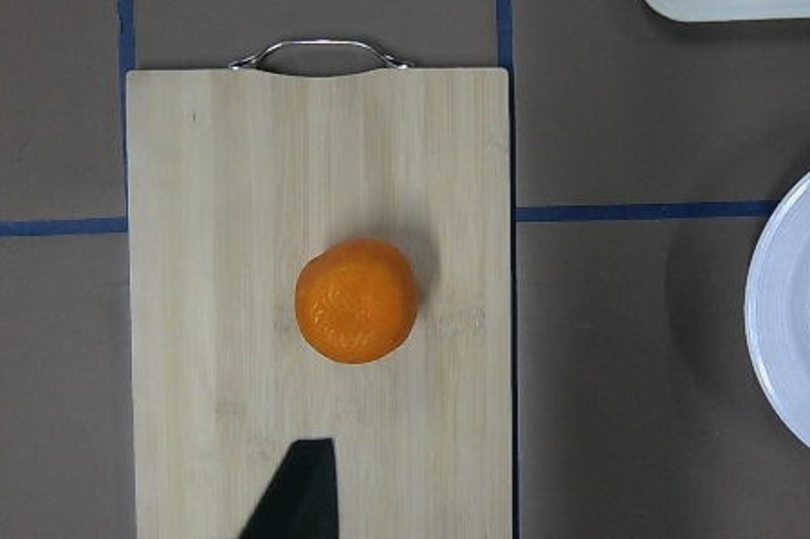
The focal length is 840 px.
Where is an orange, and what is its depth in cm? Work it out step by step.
Location: (358, 294)
Edge pixels: (357, 238), (357, 363)
Apparent span = 363 − 238 = 125 px
Physical span ≈ 7.3 cm
Depth = focal length × physical span / apparent span = 840 × 7.3 / 125 = 49.1 cm
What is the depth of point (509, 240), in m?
0.541
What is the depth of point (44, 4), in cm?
53.6
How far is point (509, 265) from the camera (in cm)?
54.1
